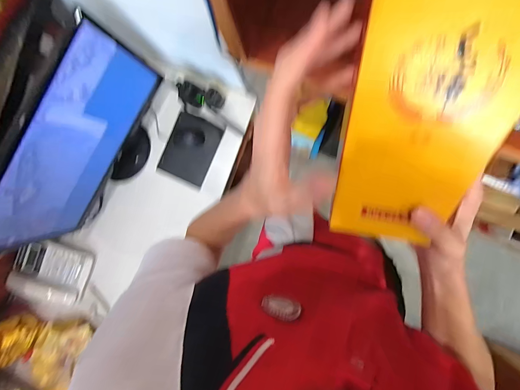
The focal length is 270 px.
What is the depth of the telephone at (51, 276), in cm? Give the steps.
Opposite edges: (14, 260), (90, 281)
True size parallel to the image plane ≈ 23.0 cm
Size in the image = sqrt((90 - 14)^2 + (281 - 260)^2) = 79 px
Distance from the camera = focal length * true size / size in the image = 270 * 23.0 / 79 = 78.6 cm
